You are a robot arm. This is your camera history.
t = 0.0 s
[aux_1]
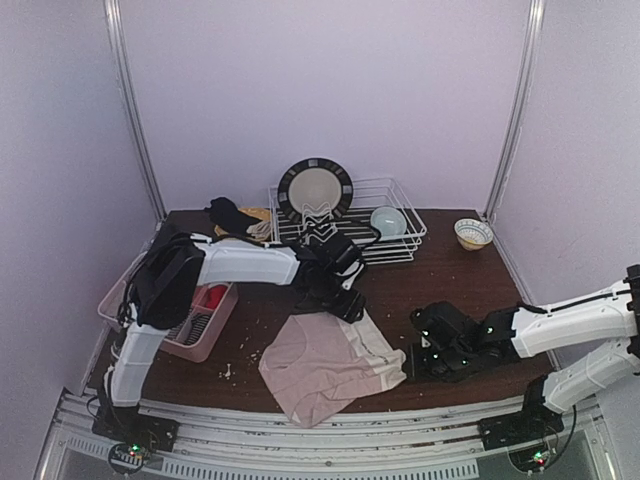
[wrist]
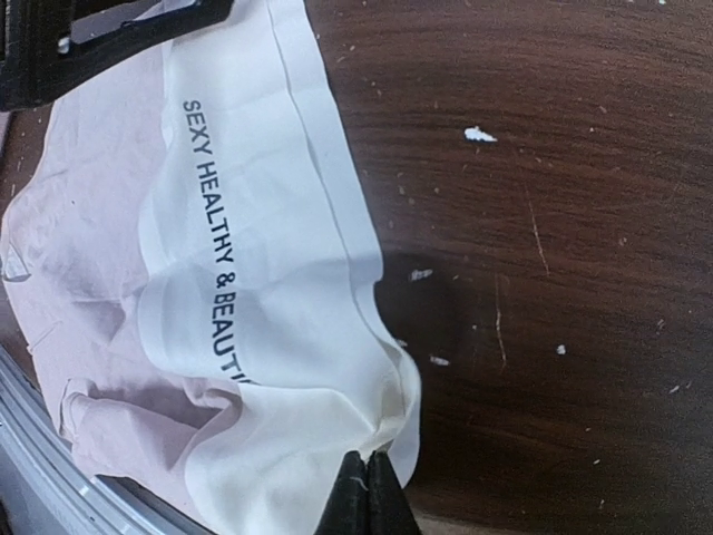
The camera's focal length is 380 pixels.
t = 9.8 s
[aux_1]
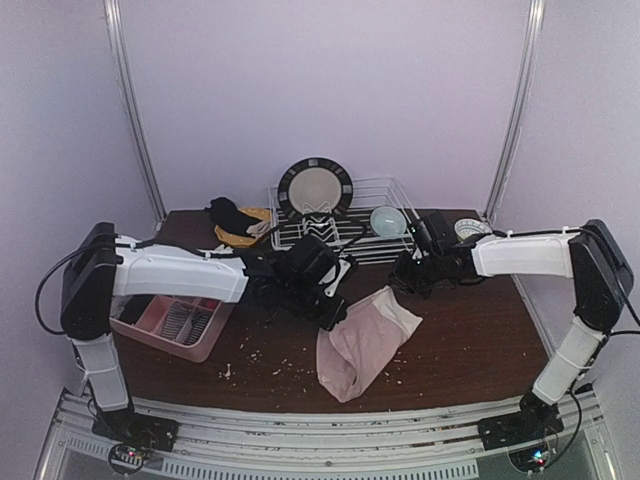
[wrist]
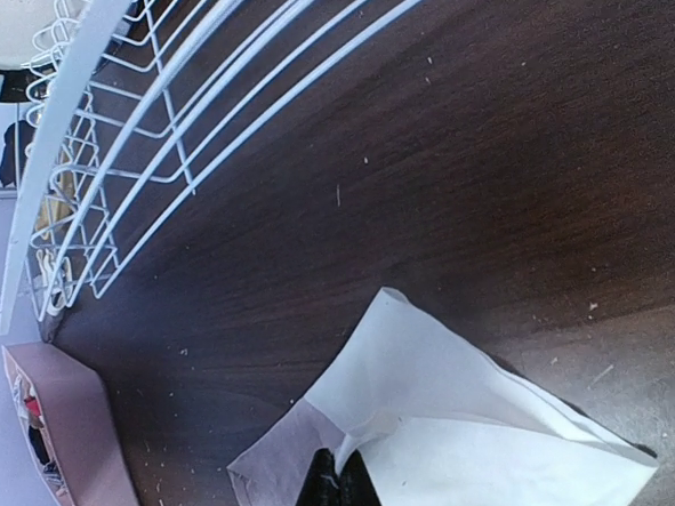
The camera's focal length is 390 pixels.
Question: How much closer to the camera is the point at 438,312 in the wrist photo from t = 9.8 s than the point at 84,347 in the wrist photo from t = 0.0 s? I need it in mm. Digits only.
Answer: 26

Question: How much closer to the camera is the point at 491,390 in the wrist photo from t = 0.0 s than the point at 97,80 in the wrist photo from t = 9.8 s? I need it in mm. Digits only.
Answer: 192

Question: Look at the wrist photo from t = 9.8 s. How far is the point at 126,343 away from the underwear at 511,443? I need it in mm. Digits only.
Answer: 315

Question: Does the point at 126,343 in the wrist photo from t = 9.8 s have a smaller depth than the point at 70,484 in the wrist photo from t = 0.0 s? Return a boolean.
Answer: false

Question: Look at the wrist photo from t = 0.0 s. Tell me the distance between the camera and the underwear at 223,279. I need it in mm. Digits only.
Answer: 120

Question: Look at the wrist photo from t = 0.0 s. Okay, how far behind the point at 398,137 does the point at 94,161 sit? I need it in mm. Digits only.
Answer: 60

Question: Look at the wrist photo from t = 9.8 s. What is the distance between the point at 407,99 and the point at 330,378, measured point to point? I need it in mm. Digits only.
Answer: 131

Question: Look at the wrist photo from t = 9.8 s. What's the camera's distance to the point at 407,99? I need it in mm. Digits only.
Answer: 148

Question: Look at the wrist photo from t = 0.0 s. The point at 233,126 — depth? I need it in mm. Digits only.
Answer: 129

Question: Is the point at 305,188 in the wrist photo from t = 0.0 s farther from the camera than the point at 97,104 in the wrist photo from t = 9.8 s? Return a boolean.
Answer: false

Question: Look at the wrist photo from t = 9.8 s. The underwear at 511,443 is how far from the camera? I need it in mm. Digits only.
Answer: 132

